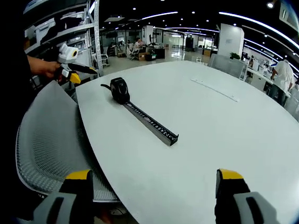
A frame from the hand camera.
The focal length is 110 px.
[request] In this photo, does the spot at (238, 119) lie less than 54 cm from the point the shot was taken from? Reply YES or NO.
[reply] YES
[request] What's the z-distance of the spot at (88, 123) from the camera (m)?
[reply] 0.312 m
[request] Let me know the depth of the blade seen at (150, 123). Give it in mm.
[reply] 290 mm
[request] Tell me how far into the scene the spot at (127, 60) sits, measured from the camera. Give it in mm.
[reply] 4740 mm
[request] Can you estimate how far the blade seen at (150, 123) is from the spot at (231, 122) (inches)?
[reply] 10.8 in
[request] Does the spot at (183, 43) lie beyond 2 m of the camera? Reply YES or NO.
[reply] YES
